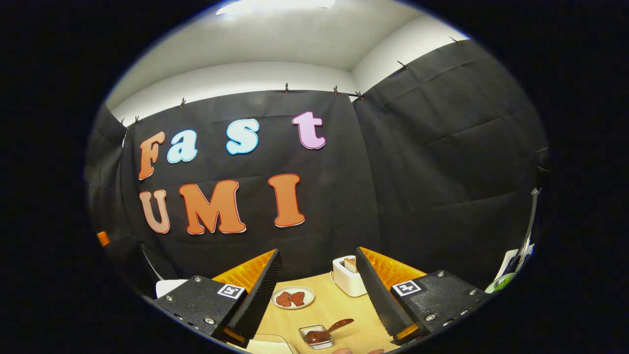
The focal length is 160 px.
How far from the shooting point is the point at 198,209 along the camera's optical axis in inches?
25.62

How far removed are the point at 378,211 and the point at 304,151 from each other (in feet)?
2.021

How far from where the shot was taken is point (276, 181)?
0.804m

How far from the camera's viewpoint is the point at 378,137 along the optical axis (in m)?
0.909

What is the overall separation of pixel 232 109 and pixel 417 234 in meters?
1.341

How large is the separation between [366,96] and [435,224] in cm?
106.7

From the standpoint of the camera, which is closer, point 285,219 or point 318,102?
point 285,219

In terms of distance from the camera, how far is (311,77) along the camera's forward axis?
4.613ft

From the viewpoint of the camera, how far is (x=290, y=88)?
1.028 m

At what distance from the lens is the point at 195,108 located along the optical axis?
699 mm

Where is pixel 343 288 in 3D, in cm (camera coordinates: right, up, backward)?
(12.4, -52.0, -51.5)

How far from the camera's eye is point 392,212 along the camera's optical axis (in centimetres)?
82.5

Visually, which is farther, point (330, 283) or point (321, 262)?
point (321, 262)

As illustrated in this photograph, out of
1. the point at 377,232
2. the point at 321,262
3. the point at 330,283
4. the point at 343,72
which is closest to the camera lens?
the point at 330,283

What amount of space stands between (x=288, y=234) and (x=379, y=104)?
1.065 meters

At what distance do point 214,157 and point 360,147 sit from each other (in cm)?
88.9

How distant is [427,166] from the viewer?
63.2cm

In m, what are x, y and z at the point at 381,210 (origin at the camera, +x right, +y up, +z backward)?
(0.413, -0.205, -0.897)

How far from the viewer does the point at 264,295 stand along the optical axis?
81 millimetres

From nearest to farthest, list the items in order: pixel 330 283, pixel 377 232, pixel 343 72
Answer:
pixel 330 283, pixel 377 232, pixel 343 72

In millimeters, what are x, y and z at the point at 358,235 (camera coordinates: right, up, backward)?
(271, -380, -884)

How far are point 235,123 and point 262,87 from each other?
0.609 metres
